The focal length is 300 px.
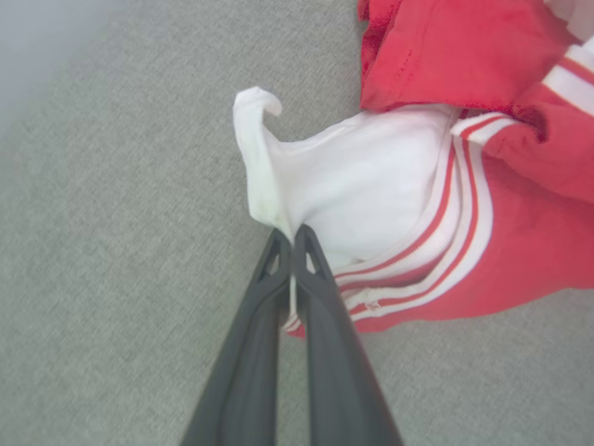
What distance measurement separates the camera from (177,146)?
0.198 metres

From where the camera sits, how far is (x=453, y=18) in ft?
0.488

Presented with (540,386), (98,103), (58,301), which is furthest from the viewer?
(98,103)

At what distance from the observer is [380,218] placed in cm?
14.0

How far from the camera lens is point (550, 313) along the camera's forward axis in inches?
6.62

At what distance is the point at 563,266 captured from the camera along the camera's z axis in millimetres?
144

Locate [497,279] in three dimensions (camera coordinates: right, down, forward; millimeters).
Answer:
(99, 28, 147)

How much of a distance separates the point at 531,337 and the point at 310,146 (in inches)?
6.44

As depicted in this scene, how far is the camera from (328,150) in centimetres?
15.1

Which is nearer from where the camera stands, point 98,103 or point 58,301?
point 58,301

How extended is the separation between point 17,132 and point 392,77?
0.890 ft

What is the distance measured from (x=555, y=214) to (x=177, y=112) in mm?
226

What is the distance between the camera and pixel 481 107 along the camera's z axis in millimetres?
135

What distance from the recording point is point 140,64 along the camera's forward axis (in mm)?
218

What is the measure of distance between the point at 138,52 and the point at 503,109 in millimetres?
242

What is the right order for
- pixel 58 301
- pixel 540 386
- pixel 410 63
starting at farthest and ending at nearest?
pixel 58 301
pixel 540 386
pixel 410 63

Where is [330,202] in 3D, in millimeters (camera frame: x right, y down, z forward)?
(15, -10, 140)

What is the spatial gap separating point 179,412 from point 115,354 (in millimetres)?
51

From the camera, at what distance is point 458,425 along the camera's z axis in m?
0.162

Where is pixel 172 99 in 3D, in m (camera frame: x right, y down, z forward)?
(-0.085, -0.085, 0.206)

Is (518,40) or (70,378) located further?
(70,378)

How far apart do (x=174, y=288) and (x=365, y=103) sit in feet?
0.492

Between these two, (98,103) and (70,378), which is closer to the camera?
(70,378)
